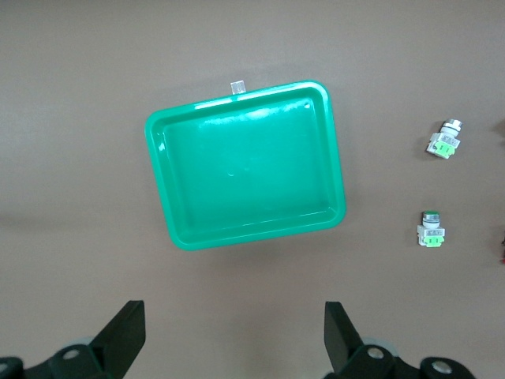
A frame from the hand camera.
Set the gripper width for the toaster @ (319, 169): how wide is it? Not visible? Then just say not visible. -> not visible
Width of the green tray @ (245, 166) greater than 20 centimeters? True or false? Not visible? Then just say not visible. -> True
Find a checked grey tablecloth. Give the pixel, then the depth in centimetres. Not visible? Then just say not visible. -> not visible
